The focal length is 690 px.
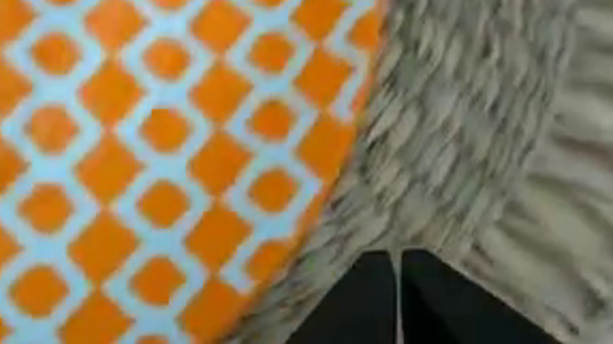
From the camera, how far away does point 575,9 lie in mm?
194

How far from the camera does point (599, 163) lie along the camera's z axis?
0.18 metres

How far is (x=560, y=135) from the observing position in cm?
17.8

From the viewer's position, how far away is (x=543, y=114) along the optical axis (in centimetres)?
17.9

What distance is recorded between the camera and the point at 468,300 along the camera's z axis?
0.270ft

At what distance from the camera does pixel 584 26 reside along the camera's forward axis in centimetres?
19.3
